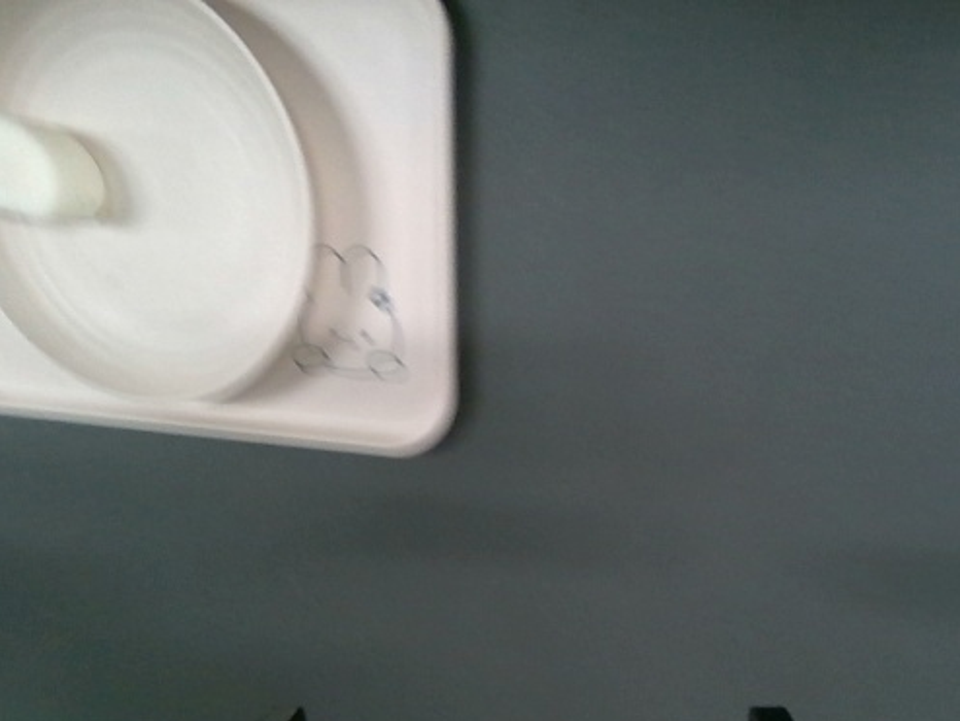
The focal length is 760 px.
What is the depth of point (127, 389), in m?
0.407
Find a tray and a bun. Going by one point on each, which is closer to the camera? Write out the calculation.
Tray: at (405, 372), depth ≈ 37.8 cm
Bun: at (24, 164), depth ≈ 34.3 cm
Compare the depths: 34.3 < 37.8
Closer to the camera: bun
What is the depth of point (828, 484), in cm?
35.7
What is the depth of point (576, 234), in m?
0.343
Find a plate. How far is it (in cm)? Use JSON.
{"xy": [171, 273], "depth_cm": 38.6}
